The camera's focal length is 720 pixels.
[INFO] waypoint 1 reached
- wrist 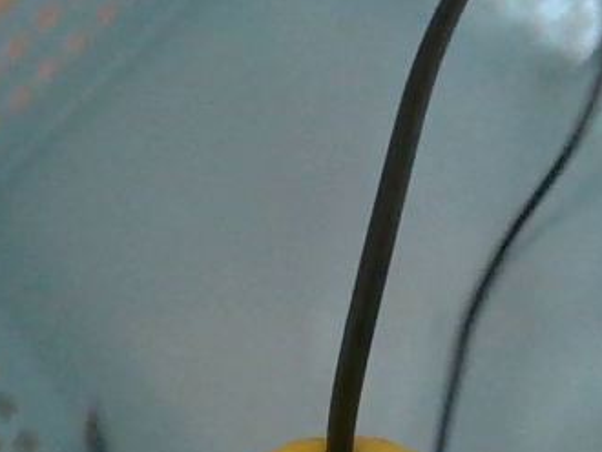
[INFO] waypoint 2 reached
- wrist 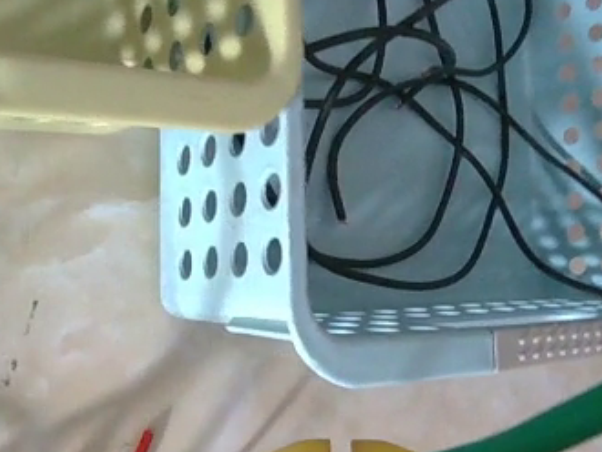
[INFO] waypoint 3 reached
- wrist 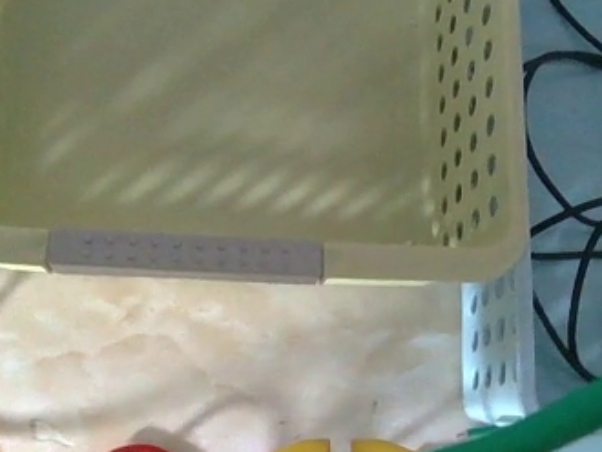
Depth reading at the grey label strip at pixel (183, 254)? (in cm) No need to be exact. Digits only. 21
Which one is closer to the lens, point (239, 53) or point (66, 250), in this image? point (66, 250)
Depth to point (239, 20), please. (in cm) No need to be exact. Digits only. 32
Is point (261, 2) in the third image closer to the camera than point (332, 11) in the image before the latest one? no
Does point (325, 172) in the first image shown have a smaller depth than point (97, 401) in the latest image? yes
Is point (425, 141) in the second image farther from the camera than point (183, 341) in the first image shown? yes
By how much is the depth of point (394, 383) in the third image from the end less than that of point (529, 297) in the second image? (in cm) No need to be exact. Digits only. 11
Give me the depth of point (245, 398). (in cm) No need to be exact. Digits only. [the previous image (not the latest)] 24
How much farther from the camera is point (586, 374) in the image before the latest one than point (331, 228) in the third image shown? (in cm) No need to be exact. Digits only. 5
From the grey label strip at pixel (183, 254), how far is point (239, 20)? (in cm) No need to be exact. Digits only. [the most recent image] 15
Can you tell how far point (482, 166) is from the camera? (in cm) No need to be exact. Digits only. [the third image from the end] 22
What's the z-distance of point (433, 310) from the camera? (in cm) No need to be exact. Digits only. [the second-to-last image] 25
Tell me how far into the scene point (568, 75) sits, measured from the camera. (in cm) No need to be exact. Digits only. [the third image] 33
